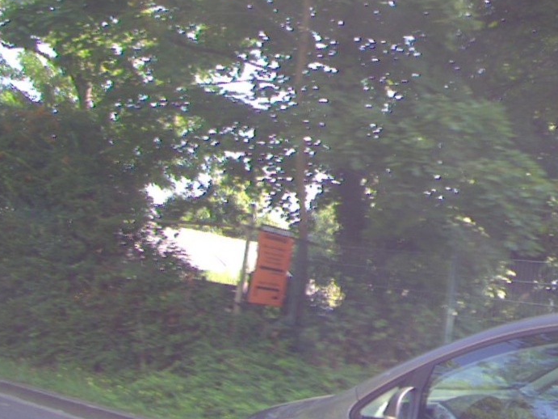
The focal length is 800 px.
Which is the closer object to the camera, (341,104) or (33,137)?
(341,104)

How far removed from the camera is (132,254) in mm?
10864

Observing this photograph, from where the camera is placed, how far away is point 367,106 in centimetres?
889

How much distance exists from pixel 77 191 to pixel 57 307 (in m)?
1.37

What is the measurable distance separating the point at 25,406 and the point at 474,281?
498 centimetres

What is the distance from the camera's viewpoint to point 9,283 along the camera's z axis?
1091cm

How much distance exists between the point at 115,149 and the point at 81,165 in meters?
0.62

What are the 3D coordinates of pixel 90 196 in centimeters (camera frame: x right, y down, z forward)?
(-216, -12, 1041)

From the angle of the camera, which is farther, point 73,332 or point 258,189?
point 258,189

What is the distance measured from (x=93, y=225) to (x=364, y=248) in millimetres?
3274

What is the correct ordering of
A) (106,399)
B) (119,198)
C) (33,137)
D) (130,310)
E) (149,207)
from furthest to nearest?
(149,207)
(33,137)
(119,198)
(130,310)
(106,399)

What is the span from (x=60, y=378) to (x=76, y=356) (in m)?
0.29

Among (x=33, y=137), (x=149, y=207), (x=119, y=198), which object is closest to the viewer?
(x=119, y=198)

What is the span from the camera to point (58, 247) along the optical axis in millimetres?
10666

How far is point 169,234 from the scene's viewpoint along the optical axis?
11.0 meters

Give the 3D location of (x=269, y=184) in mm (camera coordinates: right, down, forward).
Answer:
(-91, -375, 13084)

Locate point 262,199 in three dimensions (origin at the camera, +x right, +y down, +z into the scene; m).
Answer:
(-0.20, -0.14, 13.04)

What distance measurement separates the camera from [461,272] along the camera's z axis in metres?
8.64

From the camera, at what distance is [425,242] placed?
29.2 ft

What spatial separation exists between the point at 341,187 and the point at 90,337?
173 inches

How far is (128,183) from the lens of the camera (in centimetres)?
1104

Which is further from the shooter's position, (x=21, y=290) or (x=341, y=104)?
(x=21, y=290)

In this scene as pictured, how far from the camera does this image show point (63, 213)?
35.7 feet
